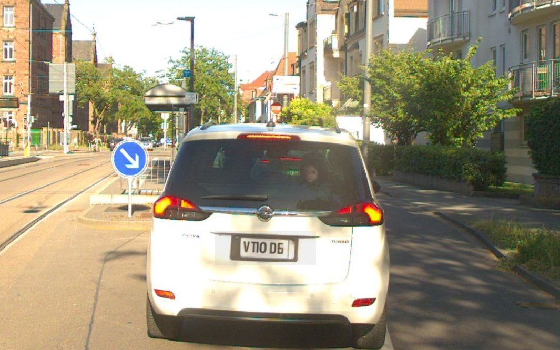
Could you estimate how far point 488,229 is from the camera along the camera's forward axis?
14658 millimetres

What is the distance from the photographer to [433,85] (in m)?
29.5

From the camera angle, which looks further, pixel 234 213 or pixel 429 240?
pixel 429 240

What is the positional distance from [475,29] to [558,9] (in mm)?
7575

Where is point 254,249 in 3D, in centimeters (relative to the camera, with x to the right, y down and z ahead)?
(-18, 50, 595)

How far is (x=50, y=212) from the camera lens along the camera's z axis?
1748 centimetres

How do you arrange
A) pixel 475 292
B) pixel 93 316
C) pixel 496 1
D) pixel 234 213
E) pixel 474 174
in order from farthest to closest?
1. pixel 496 1
2. pixel 474 174
3. pixel 475 292
4. pixel 93 316
5. pixel 234 213

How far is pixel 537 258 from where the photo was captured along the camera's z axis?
35.3 feet

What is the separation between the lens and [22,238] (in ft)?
42.3

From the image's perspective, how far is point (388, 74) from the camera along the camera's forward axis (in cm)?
3055

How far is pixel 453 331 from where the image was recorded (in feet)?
23.8

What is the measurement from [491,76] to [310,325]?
23.2 meters

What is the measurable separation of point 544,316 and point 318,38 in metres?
60.0

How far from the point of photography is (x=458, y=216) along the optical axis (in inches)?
681

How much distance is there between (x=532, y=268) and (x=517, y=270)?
415mm

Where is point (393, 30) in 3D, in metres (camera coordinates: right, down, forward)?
(6.65, -8.09, 50.03)

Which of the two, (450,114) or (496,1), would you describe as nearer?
(450,114)

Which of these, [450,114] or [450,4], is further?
[450,4]

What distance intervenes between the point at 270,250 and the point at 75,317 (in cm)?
231

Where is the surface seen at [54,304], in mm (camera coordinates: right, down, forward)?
(-2071, 1140, 7765)

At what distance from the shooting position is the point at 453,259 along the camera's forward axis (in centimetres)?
1172

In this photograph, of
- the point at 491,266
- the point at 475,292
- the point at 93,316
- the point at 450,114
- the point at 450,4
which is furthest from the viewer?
the point at 450,4

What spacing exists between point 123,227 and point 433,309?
7.54 meters
